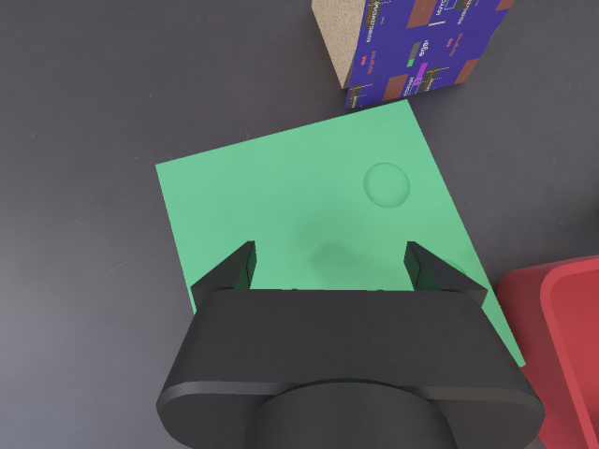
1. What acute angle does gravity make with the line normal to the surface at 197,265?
0°
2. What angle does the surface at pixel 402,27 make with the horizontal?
77°
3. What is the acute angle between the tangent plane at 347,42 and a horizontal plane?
90°
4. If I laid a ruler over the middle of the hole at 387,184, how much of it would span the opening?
36mm
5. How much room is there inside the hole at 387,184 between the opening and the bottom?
3mm
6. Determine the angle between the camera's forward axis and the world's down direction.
14°
